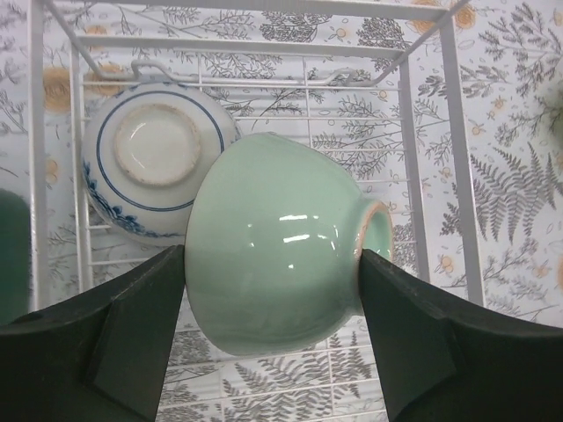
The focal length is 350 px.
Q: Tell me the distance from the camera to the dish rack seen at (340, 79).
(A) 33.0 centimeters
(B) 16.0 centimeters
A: (A)
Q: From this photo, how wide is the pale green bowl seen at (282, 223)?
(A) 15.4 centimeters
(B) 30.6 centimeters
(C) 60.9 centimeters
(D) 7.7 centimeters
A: (D)
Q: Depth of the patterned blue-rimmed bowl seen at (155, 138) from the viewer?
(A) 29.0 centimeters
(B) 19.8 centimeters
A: (B)
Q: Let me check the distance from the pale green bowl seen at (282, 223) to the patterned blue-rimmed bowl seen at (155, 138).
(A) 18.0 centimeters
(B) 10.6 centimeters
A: (B)
